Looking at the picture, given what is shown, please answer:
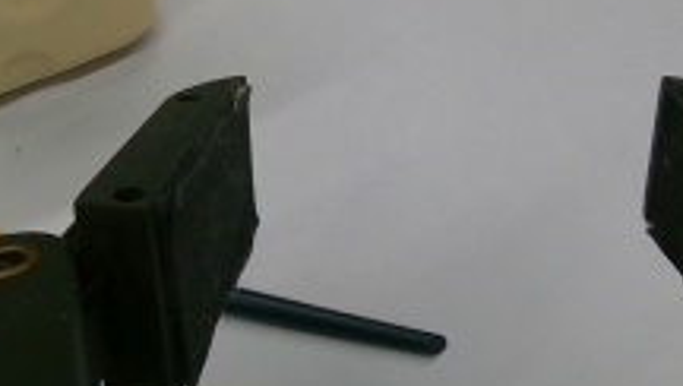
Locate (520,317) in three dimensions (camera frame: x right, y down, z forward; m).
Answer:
(0.048, 0.033, 0.182)

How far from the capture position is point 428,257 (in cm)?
19.3

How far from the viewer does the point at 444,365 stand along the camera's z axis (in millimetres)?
174

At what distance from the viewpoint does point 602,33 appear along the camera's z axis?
252mm

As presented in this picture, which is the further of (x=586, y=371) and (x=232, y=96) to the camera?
(x=586, y=371)

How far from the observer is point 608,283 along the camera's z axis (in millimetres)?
188

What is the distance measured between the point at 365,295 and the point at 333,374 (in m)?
0.023

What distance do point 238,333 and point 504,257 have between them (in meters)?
0.074

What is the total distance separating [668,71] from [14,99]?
226mm

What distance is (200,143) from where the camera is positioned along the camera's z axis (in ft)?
0.280

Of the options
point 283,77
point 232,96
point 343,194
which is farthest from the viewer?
point 283,77

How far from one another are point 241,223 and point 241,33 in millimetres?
165

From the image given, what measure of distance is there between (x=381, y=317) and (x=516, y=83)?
102 mm

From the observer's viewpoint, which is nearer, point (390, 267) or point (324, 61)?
point (390, 267)

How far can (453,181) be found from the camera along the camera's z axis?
20.9cm

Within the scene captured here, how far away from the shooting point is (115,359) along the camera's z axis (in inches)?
3.12

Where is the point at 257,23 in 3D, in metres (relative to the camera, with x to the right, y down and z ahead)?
(-0.030, -0.062, 0.252)

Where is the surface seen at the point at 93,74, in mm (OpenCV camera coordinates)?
(-82, -40, 235)

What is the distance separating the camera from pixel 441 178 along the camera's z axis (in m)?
0.210

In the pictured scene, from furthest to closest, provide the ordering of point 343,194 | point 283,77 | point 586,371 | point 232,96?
point 283,77 → point 343,194 → point 586,371 → point 232,96

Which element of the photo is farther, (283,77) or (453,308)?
(283,77)

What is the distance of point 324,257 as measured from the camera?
0.633ft
